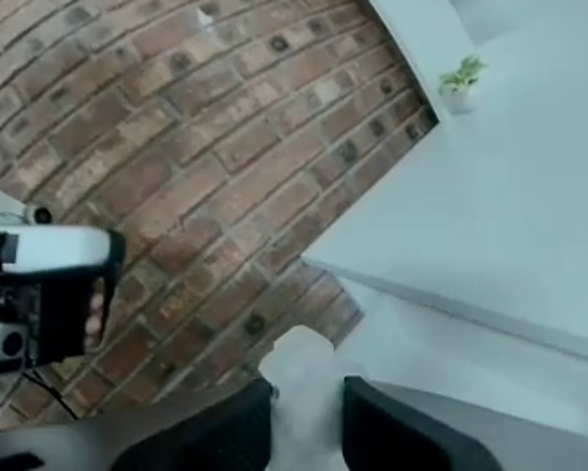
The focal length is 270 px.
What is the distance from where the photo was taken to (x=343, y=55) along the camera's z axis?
498 millimetres

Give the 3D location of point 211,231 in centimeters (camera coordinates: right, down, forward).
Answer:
(-12.9, -0.6, 42.1)

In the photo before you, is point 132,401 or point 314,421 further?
point 132,401

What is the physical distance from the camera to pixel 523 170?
197 mm

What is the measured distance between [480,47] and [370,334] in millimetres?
635

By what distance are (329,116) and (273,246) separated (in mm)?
266

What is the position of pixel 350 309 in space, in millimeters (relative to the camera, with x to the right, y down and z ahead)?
(115, 151, 536)

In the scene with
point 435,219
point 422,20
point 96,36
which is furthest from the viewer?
point 422,20

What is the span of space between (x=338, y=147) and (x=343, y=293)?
0.285 m

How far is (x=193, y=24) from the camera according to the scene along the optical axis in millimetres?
381

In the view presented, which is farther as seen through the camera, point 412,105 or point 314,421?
point 412,105

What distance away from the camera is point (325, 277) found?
0.507 m

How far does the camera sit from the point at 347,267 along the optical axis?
259 millimetres

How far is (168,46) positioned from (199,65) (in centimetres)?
6.1

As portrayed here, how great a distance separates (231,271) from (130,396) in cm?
27.2

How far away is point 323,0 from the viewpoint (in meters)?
0.472

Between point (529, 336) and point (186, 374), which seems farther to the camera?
point (186, 374)

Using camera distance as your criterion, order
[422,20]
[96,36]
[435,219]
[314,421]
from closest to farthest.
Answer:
1. [314,421]
2. [435,219]
3. [96,36]
4. [422,20]

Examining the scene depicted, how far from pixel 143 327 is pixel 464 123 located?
592mm

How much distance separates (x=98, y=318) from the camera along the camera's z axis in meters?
0.172

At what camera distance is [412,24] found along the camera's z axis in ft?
1.276

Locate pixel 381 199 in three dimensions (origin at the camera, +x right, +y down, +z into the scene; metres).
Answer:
(0.111, -0.047, 0.336)

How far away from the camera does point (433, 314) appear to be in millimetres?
292
